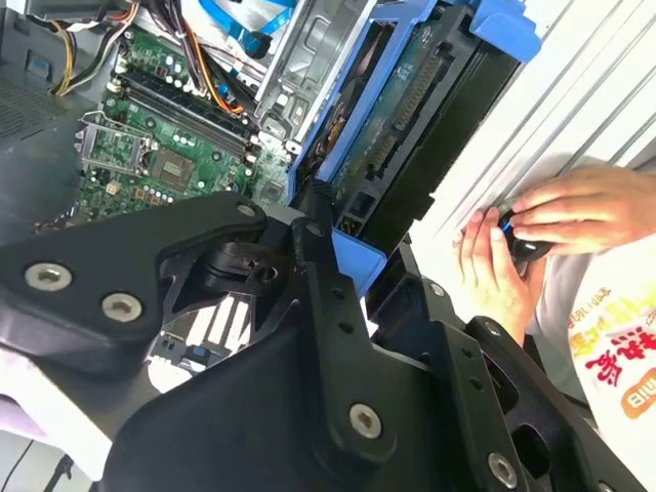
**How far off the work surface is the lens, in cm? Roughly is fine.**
The camera is at 44 cm.

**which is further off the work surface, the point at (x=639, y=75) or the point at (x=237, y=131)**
It's the point at (x=237, y=131).

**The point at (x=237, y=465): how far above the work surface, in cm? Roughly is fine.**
Its height is 41 cm.

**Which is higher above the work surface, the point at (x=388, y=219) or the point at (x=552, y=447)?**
It's the point at (x=552, y=447).

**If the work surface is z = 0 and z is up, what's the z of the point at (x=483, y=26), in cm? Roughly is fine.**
Its height is 33 cm.

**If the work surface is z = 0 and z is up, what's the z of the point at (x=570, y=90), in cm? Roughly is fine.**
It's 0 cm up.

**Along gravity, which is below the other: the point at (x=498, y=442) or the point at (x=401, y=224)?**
It's the point at (x=401, y=224).

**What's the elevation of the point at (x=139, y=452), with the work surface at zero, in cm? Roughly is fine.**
Its height is 41 cm.

